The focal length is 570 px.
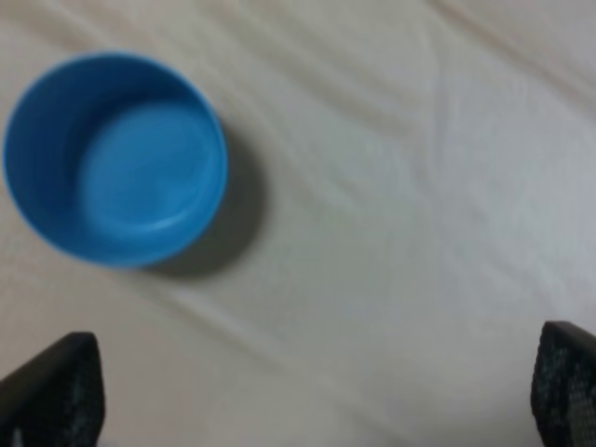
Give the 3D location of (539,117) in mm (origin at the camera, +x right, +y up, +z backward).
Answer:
(151, 67, -362)

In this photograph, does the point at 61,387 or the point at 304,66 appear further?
the point at 304,66

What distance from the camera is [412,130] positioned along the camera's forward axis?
0.36 m

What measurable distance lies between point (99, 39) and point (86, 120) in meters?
0.05

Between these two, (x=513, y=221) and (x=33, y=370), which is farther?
(x=513, y=221)

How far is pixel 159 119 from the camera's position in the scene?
344mm

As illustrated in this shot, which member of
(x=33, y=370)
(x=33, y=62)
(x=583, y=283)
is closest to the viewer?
(x=33, y=370)

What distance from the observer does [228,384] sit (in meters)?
0.37

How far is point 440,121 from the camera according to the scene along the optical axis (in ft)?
1.17

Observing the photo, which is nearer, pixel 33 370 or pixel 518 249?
pixel 33 370

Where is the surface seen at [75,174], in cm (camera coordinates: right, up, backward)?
(-13.4, 3.0, -34.3)

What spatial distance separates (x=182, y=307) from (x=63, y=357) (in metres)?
0.27

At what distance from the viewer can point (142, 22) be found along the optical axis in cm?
33.7

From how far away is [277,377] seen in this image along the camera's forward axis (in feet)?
1.22

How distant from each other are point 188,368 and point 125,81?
0.18m

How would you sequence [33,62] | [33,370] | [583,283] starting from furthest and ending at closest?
[583,283]
[33,62]
[33,370]

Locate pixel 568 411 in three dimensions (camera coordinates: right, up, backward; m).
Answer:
(0.046, -0.032, -0.098)

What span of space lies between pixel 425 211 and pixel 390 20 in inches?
4.71

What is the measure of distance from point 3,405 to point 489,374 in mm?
354

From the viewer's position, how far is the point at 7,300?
0.35 m

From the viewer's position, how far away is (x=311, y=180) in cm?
35.7

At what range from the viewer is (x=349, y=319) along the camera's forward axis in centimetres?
37.1

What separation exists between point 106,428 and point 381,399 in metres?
0.18
